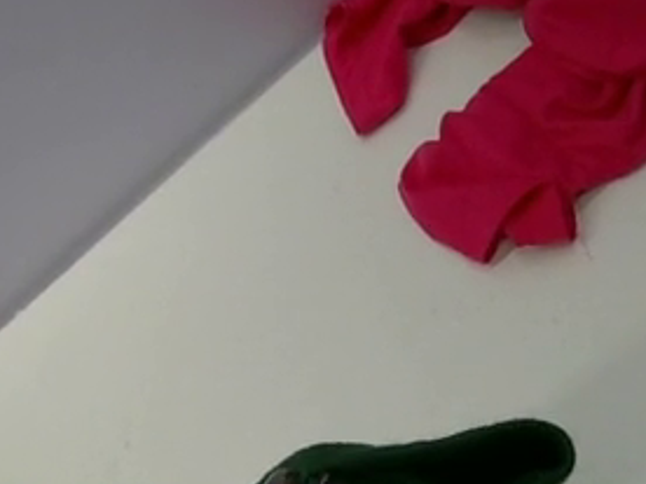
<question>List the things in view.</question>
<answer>Pinkish-red cloth, dark green object, white surface, grey area</answer>
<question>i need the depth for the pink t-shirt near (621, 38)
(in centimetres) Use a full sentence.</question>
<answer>Looking through the camera, the pink t-shirt near (621, 38) is about 56.7 cm away.</answer>
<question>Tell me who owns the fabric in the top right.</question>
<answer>Can't tell from the photo.</answer>
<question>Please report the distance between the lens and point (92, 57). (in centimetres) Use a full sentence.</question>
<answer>From the viewpoint of this photo, point (92, 57) is 70.0 cm away.</answer>
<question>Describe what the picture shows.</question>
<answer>A crumpled pinkish-red cloth lies on a white surface at the top right, with a dark green object at the bottom edge and a grey area at the upper left.</answer>
